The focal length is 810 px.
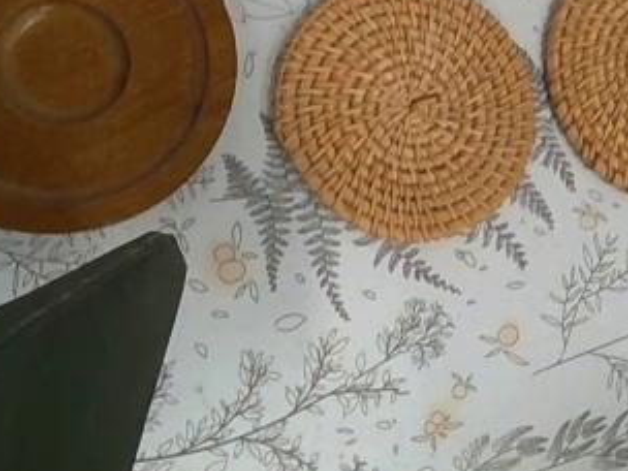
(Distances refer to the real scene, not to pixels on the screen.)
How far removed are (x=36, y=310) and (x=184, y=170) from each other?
0.521 feet

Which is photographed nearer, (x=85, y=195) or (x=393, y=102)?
(x=85, y=195)

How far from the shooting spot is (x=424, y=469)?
0.30 m

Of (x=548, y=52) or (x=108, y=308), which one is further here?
(x=548, y=52)

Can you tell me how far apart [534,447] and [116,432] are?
21.4 centimetres

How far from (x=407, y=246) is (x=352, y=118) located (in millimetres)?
51

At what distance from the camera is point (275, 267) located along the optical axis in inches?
11.18

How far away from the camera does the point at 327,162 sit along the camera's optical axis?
11.06 inches

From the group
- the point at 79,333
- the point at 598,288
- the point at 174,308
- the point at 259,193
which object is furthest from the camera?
the point at 598,288

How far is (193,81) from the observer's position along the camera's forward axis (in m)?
0.27

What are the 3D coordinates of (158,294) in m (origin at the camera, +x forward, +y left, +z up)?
(0.146, 0.026, -0.010)

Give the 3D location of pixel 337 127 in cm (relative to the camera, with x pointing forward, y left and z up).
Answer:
(28.2, -0.9, 3.8)

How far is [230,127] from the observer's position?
28.0cm

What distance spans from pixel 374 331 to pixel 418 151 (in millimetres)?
66

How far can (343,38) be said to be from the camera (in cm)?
28.3

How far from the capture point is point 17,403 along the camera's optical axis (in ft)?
0.33

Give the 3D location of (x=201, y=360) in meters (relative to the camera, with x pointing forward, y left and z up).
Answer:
(0.279, 0.036, -0.040)

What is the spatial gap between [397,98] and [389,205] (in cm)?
3.9

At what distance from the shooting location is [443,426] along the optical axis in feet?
0.97

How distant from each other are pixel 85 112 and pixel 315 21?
81 millimetres

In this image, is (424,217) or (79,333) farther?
(424,217)

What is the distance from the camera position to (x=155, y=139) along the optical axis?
26.6cm

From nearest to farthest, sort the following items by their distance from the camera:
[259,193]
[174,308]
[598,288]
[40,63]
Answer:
[174,308] < [40,63] < [259,193] < [598,288]
